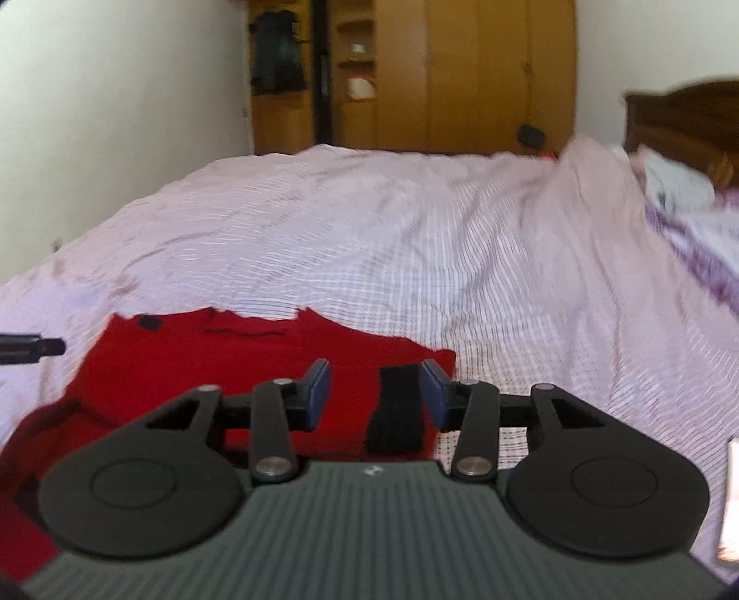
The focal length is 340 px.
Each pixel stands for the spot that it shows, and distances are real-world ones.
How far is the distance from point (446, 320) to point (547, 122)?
96.37 inches

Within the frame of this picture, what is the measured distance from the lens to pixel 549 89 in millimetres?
1974

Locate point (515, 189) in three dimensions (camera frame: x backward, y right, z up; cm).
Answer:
(-87.2, 39.6, 26.8)

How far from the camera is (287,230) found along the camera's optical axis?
64.3 centimetres

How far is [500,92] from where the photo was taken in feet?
6.800

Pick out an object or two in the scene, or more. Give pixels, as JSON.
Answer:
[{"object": "dark headboard", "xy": [684, 120]}]

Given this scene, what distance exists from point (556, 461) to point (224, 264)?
0.561 metres

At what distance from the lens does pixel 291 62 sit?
2.309 m

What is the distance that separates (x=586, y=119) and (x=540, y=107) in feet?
1.204

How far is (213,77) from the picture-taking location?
2246 mm

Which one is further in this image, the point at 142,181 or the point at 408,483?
the point at 142,181

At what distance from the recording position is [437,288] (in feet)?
1.471

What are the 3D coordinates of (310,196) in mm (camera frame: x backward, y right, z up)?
(-824, -157, 222)

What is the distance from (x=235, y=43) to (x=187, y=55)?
715 millimetres

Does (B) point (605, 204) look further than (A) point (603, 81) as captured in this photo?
No

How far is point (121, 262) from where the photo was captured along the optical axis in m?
0.534

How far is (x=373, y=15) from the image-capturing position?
1958 mm
